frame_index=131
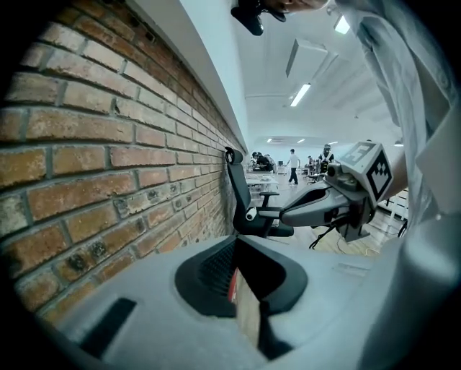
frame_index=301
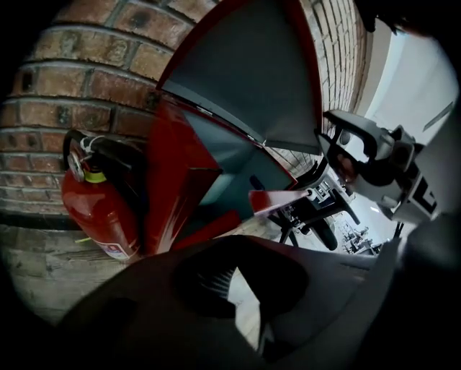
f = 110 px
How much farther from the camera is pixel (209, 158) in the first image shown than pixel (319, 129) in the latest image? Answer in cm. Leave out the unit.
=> 59.1
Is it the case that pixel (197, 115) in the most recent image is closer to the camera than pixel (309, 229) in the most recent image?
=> Yes
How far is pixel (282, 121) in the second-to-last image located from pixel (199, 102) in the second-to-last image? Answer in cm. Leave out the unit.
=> 405.9
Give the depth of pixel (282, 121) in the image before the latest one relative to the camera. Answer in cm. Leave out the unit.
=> 352.0
